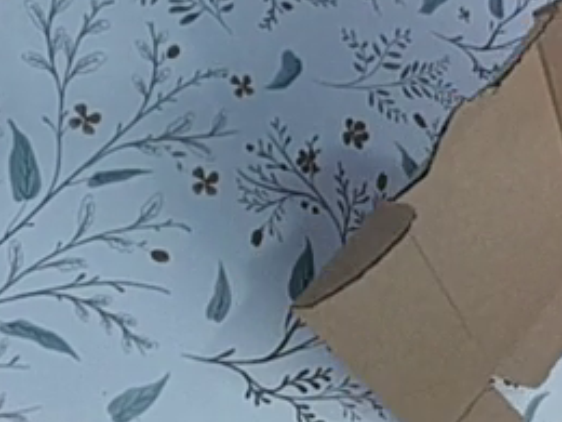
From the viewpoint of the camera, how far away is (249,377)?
0.331 meters

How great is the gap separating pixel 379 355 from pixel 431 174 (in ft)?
0.239

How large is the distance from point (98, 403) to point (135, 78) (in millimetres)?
147

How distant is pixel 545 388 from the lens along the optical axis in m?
0.424

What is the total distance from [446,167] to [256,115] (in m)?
0.127

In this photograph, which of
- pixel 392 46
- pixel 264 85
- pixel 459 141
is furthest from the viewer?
pixel 392 46

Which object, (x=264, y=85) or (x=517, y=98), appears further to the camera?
(x=264, y=85)

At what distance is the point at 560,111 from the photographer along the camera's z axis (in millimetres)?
301

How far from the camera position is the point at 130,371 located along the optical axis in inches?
11.99

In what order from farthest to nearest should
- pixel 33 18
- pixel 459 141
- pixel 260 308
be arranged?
pixel 260 308 → pixel 33 18 → pixel 459 141

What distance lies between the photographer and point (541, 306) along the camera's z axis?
0.372 metres

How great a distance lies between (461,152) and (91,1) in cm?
18.5

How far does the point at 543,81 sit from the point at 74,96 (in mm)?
202

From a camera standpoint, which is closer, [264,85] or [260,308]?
[260,308]

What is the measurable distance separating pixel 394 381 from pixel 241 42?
183mm

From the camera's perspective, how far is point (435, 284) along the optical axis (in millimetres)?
282

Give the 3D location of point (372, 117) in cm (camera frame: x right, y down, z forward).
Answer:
(5.0, -5.0, 39.8)

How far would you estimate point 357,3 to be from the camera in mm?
410

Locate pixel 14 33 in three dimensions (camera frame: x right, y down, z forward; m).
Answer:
(-0.119, -0.078, 0.307)

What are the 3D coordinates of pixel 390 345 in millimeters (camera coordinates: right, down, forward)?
(42, 52, 278)

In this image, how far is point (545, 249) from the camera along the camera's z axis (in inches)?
13.61

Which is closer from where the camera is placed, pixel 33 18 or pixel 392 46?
pixel 33 18

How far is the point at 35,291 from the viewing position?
29.2cm
